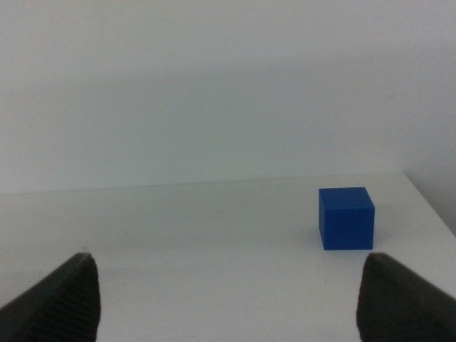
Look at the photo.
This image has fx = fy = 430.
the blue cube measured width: 2 in
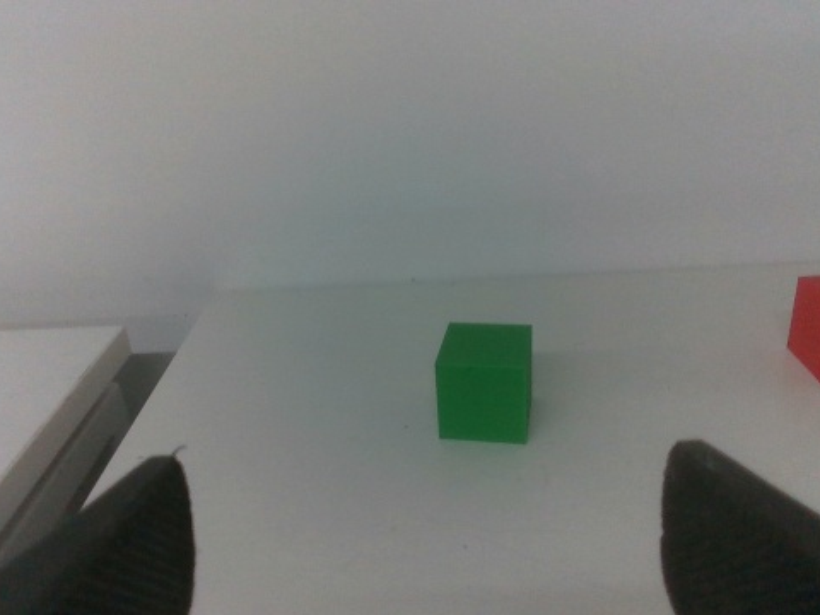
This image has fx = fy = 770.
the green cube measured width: 2 in
